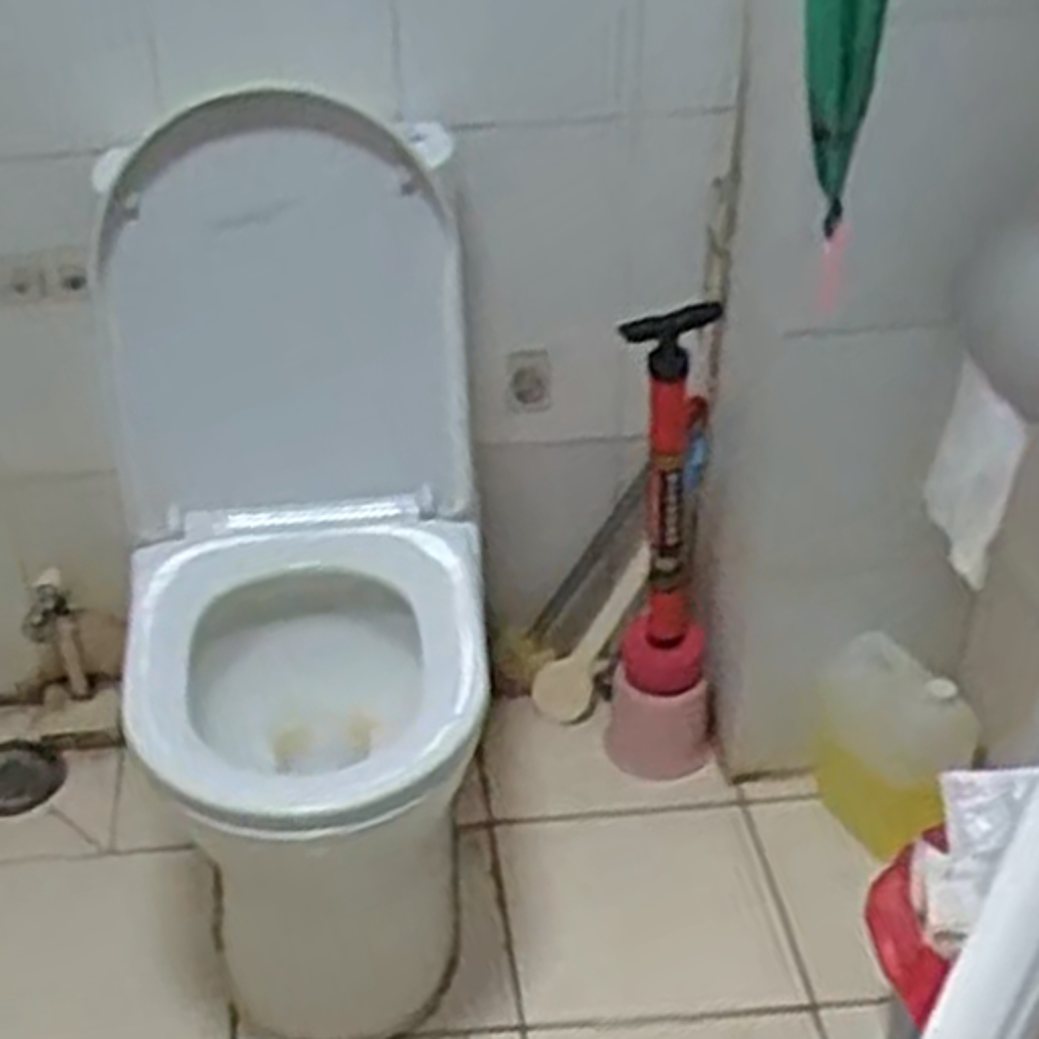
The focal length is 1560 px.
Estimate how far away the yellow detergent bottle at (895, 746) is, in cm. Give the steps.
Edge pixels: (819, 686), (942, 811)
True size ≈ 19.4 cm
Apparent size = √((942 − 819)² + (811 − 686)²) = 175 px
Depth = focal length × true size / apparent size = 1560 × 19.4 / 175 = 172.9 cm
